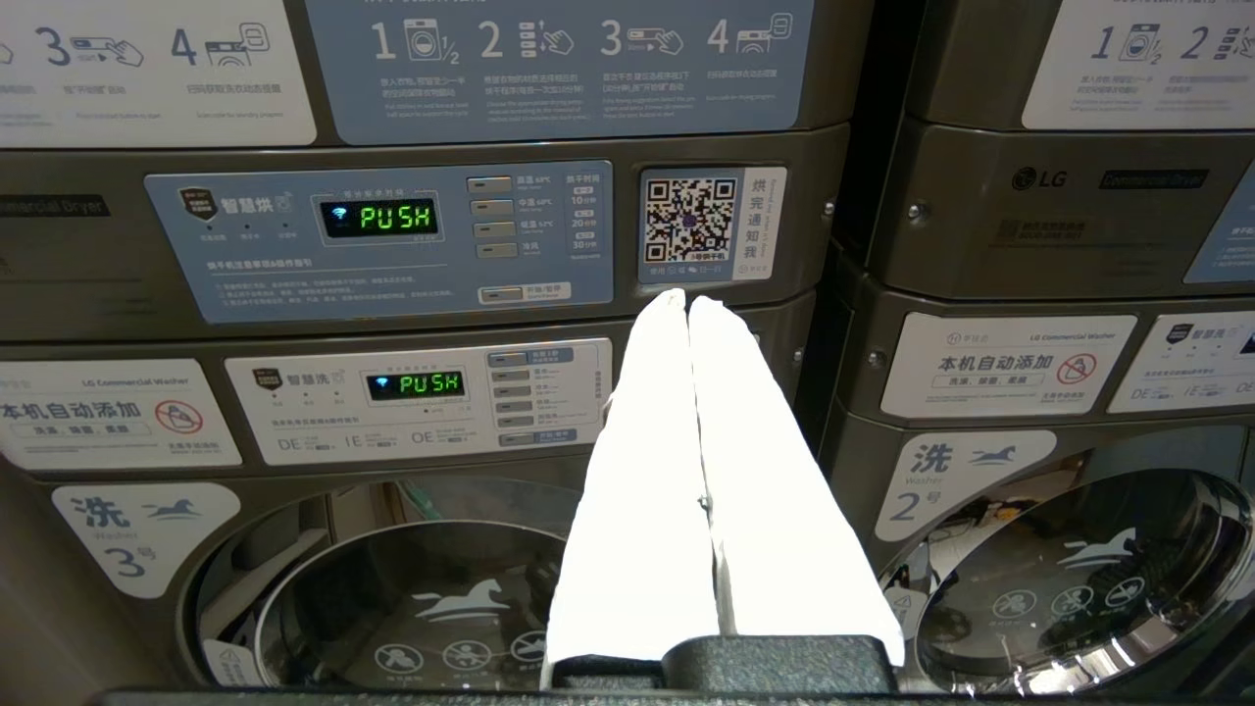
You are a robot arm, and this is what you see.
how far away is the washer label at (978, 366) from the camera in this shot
I'd say 543 millimeters.
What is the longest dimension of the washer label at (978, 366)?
around 192 millimeters
